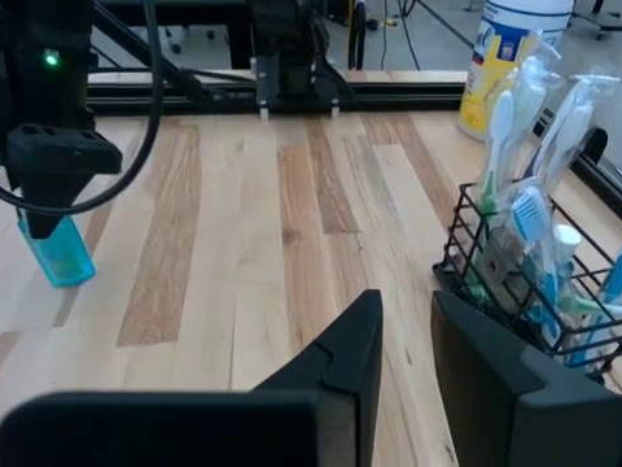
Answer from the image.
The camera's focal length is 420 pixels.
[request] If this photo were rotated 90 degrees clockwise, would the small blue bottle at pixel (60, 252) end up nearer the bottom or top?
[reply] Top.
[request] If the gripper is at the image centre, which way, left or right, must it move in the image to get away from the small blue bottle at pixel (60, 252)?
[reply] Right.
